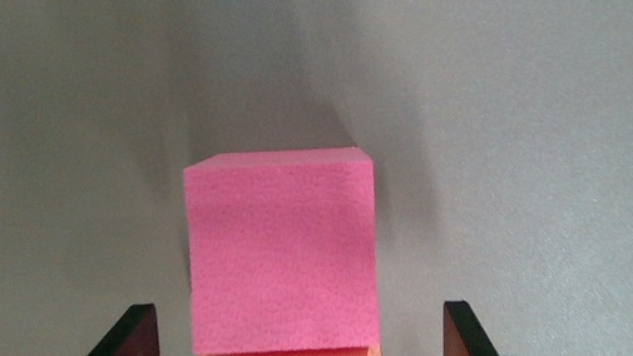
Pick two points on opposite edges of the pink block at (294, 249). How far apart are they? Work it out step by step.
Real size ≈ 5.8 cm
Edge pixels: (190, 255), (374, 246)
Apparent size = sqrt((374 - 190)^2 + (255 - 246)^2) = 184 px
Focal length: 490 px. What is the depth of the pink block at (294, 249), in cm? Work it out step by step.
Distance from the camera = focal length * real size / apparent size = 490 * 5.8 / 184 = 15.4 cm
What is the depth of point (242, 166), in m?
0.153
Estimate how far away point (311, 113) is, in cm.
21.2
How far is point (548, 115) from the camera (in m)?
0.199
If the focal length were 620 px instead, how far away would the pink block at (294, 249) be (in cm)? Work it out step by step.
Distance from the camera = focal length * real size / apparent size = 620 * 5.8 / 184 = 19.5 cm
